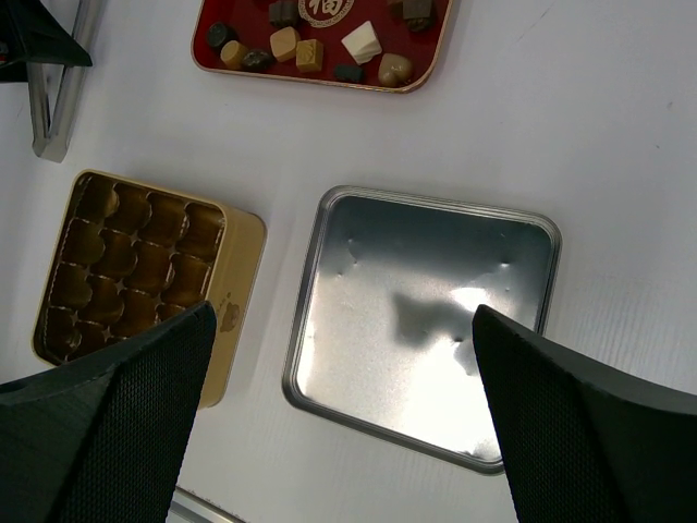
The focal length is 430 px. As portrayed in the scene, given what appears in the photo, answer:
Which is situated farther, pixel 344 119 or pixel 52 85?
pixel 52 85

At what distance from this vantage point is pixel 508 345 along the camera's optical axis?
4.61 inches

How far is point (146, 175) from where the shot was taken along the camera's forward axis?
434mm

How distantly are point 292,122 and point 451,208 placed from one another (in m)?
0.16

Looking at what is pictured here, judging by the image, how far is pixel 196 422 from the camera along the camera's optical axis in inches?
15.32

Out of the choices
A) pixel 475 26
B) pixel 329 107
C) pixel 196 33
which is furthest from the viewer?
pixel 196 33

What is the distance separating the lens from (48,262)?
0.47 meters

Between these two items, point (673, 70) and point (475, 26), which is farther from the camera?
point (475, 26)

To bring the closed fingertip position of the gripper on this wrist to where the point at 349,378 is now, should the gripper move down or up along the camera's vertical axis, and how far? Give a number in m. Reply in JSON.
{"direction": "down", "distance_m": 0.076}

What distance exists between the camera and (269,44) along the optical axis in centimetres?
39.2

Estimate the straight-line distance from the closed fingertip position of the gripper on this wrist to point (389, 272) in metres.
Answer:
0.19

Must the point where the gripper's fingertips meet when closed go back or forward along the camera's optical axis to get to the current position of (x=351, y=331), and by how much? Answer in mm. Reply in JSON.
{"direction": "forward", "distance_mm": 196}

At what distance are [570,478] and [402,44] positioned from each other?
34.4 cm

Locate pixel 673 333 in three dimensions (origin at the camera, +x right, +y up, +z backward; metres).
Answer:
(0.207, -0.047, -0.270)

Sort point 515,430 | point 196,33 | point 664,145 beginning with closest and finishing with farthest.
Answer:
point 515,430 < point 664,145 < point 196,33

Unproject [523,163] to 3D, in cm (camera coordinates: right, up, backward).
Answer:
(12.7, 7.1, -31.1)

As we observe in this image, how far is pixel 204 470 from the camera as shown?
0.38m

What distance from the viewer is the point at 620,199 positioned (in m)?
0.29

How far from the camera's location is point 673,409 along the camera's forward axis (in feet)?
0.20

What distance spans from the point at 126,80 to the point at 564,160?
17.31 inches

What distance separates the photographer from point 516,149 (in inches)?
12.32

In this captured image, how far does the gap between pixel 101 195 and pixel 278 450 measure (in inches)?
10.81

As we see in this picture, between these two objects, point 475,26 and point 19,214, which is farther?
point 19,214

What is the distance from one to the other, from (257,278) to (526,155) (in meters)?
0.24

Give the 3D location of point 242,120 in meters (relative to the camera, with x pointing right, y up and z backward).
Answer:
(-0.101, 0.132, -0.399)

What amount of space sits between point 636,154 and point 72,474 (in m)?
0.34

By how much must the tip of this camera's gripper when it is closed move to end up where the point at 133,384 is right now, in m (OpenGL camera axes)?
(-0.045, -0.009, 0.056)
